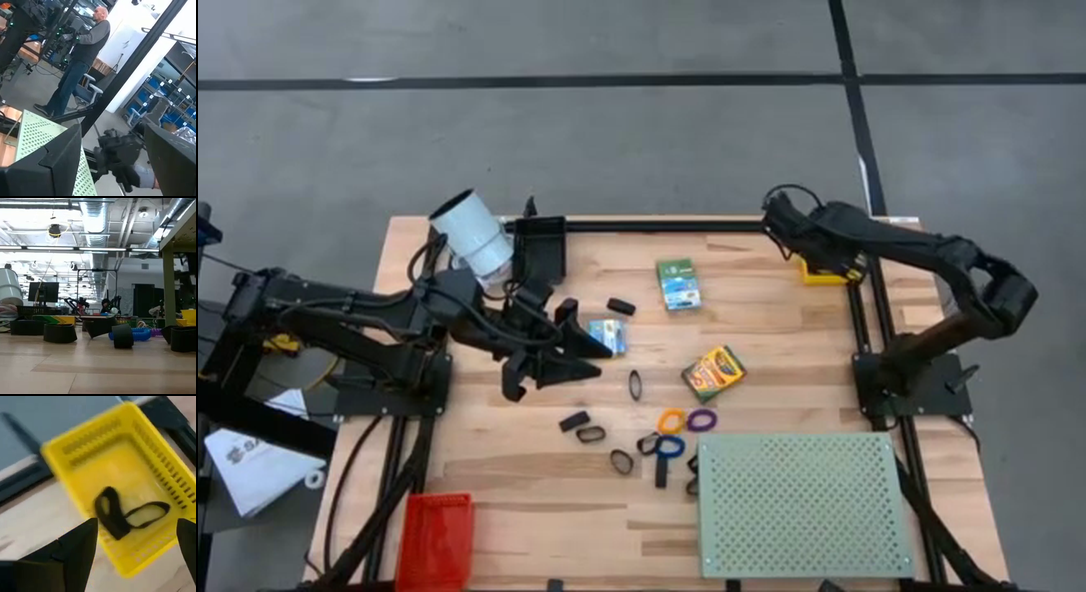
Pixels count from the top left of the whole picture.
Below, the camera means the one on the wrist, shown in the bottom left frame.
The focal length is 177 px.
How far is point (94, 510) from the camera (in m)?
0.211
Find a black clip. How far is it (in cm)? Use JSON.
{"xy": [111, 513], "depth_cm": 20.4}
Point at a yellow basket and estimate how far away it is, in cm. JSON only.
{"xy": [132, 488], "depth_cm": 23.0}
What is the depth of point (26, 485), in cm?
21.5
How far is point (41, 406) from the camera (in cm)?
26.4
